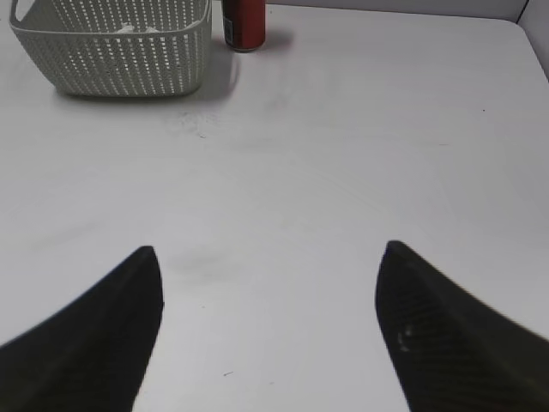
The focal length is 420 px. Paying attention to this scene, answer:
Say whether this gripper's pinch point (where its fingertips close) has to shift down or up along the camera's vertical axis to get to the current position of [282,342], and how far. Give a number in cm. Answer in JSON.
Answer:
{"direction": "down", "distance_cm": 8.6}

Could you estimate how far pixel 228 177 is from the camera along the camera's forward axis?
418 mm

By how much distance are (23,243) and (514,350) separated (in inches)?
15.47

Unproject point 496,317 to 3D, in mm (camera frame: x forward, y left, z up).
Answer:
(83, -43, -25)

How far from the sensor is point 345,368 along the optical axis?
0.299 meters

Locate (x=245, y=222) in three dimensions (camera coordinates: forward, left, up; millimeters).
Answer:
(381, 28, -29)

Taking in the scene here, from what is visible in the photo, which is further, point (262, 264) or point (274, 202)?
point (274, 202)

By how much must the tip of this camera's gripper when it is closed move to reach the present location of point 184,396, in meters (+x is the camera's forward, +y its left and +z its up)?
(0.166, 0.061, -0.114)

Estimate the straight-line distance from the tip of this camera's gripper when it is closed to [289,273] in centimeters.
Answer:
23.1

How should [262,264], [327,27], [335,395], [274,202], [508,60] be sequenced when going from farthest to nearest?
[327,27]
[508,60]
[274,202]
[262,264]
[335,395]

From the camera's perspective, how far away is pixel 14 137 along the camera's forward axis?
454mm

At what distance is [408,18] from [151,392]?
22.75 inches

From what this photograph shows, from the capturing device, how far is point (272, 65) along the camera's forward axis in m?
0.541

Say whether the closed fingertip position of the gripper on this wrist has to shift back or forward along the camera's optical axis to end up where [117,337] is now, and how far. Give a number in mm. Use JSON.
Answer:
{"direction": "back", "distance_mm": 33}

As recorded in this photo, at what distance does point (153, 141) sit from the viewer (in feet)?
1.482

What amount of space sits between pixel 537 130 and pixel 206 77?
38.3 cm

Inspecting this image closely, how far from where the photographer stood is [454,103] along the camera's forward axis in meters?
0.492

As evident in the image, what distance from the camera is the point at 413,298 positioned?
0.097m

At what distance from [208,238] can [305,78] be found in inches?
10.10

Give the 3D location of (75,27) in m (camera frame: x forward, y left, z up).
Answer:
(0.535, 0.253, 0.205)

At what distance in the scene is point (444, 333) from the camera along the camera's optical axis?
8.3 centimetres

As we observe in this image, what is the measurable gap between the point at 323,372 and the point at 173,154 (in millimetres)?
258

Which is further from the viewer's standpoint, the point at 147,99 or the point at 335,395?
the point at 147,99

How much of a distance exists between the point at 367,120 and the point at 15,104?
40.5cm

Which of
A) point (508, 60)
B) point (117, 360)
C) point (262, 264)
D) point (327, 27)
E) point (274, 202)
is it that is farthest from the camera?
point (327, 27)

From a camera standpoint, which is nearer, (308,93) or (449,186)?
(449,186)

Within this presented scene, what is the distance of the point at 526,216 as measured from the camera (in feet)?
1.269
